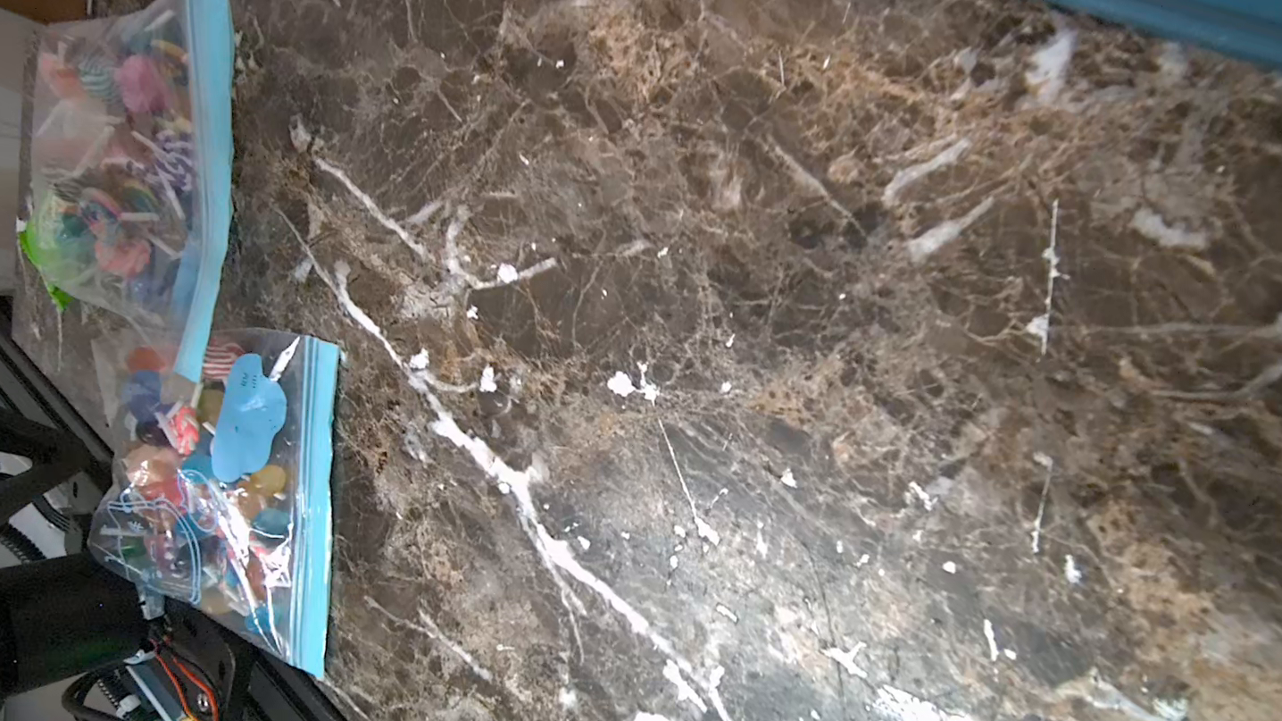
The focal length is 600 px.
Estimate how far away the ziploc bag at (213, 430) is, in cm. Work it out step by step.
Physical size ≈ 13.5 cm
Opposite edges: (206, 613), (218, 331)
Size in the image = √((218 − 206)² + (613 − 331)²) = 282 px
Distance from the camera = focal length × physical size / size in the image = 600 × 13.5 / 282 = 28.7 cm
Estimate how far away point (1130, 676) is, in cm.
15.1
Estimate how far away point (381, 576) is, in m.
0.28
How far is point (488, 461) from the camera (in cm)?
24.0
